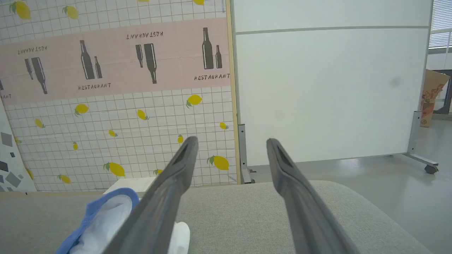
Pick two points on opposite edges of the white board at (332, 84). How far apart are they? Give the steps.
Actual span ≈ 81.8 cm
Endpoints: (332, 22), (332, 158)
Apparent span = 158 − 22 = 136 px
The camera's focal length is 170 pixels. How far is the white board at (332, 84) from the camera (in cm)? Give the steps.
Depth = focal length × actual span / apparent span = 170 × 81.8 / 136 = 102.2 cm
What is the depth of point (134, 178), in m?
0.97
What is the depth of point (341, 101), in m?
1.04
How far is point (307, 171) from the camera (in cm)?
111.2
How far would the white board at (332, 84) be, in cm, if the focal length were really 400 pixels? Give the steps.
Depth = focal length × actual span / apparent span = 400 × 81.8 / 136 = 240.6 cm
